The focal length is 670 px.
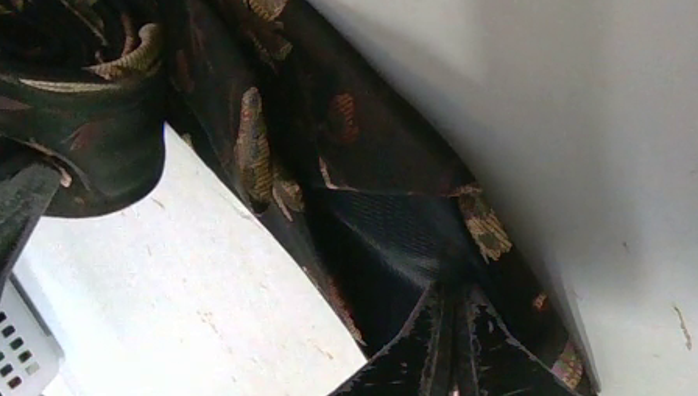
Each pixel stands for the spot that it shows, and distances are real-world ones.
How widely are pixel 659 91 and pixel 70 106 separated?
12.4 centimetres

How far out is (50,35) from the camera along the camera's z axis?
7.18 inches

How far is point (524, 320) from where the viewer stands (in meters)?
0.126

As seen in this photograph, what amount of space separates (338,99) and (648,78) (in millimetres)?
62

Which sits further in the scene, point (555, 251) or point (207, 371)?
point (207, 371)

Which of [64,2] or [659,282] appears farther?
[64,2]

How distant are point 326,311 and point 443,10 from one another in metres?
0.110

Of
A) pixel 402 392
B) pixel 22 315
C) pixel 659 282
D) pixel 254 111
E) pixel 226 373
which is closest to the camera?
pixel 402 392

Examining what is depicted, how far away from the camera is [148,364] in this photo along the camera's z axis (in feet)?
1.205

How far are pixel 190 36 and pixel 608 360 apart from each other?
0.112 m

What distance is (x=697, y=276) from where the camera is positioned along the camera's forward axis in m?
0.104

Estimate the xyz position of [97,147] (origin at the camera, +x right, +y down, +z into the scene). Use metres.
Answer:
(-0.058, -0.012, 0.170)

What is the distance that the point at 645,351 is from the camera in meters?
0.119

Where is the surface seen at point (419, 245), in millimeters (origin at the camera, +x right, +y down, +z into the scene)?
(15, 10, 136)

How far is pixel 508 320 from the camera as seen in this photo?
0.128 metres

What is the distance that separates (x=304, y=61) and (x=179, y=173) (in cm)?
9.8

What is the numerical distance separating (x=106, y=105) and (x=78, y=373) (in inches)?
15.73

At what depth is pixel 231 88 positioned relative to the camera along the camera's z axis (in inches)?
5.71

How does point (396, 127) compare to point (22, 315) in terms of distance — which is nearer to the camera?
point (396, 127)

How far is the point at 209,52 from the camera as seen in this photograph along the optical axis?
149 millimetres

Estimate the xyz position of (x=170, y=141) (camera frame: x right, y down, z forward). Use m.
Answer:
(-0.054, -0.017, 0.218)

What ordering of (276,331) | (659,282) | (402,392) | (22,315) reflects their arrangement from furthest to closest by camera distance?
(22,315)
(276,331)
(659,282)
(402,392)

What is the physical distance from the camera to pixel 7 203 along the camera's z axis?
167 mm
